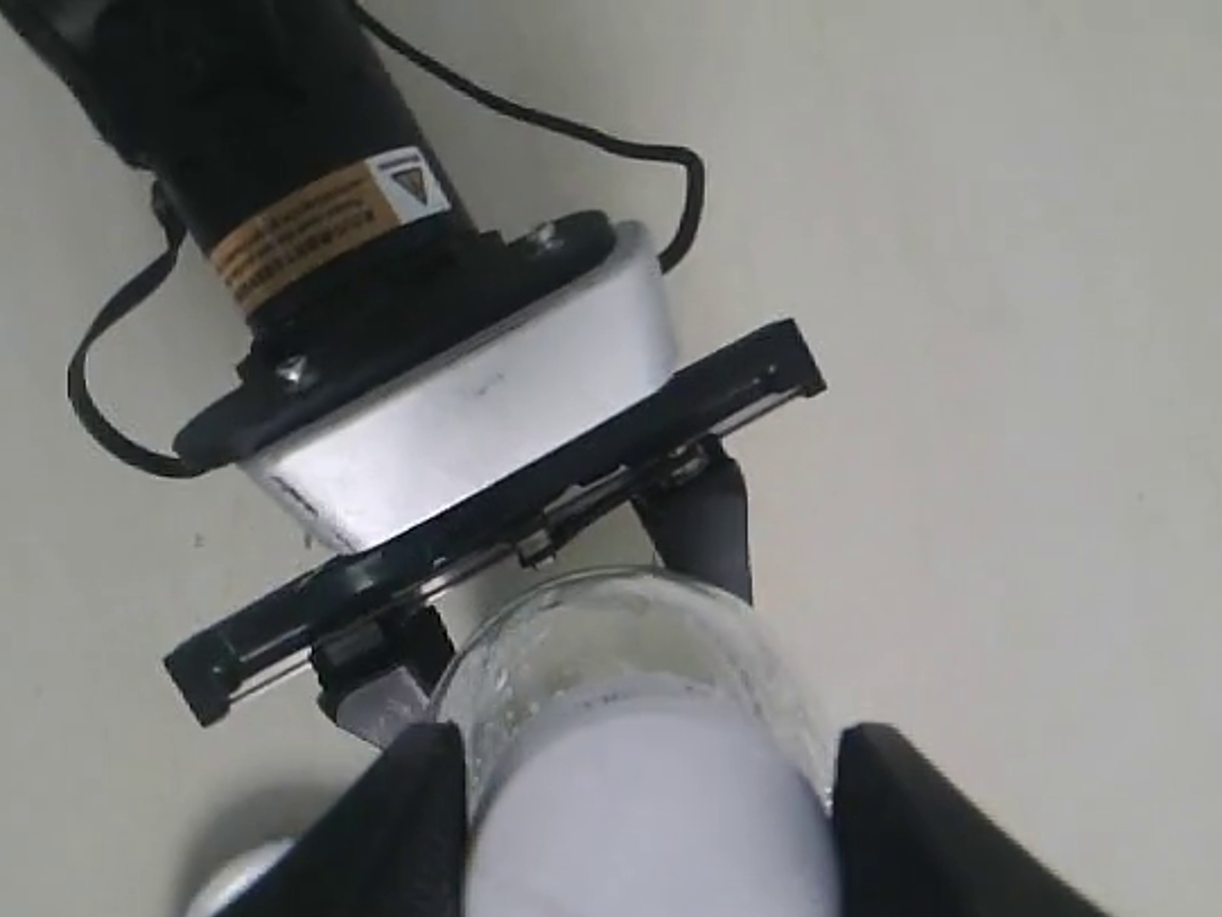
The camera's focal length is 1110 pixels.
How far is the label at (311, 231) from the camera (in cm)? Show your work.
Physical size ≈ 5.0 cm
Endpoints: (222, 278), (431, 170)
Size in pixels = sqrt((431 - 222)^2 + (278 - 170)^2) = 235 px
Depth = focal length * physical size / size in pixels = 1110 * 5.0 / 235 = 23.6 cm
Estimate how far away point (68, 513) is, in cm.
33.5
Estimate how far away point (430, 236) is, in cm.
23.5
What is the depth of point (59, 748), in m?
0.330
